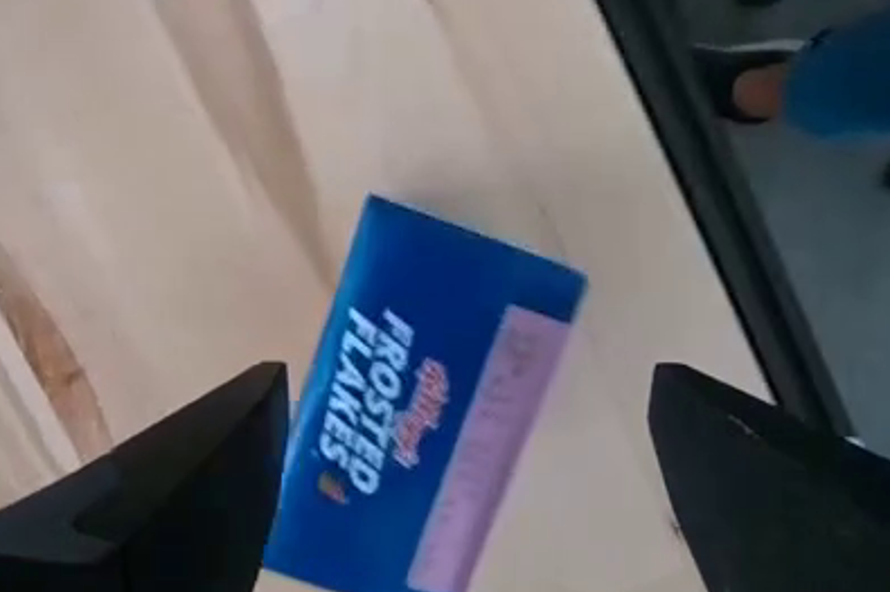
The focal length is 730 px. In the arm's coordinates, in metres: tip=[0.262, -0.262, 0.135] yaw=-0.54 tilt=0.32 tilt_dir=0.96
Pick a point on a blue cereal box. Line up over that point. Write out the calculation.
Blue cereal box: at (445, 334)
Going straight down, the gripper lands at: (467, 375)
Offset right in the image ≈ -0.004 m
Offset up in the image ≈ 0.007 m
Image right, in the arm's axes = (cos(yaw), sin(yaw)) = (cos(-0.54), sin(-0.54)) = (0.858, -0.514)
Image up, in the arm's axes = (-sin(yaw), cos(yaw)) = (0.514, 0.858)
Move = offset right × image right + offset up × image up = -0.004 × (0.858, -0.514) + 0.007 × (0.514, 0.858) = (0.000, 0.008) m
New position = tip + move = (0.262, -0.262) + (0.000, 0.008) = (0.262, -0.254) m
Distance to move = √(0.000² + 0.008²) = 0.008 m
Lined up before the move (within 0.02 m)? 0.008 < 0.02, so yes
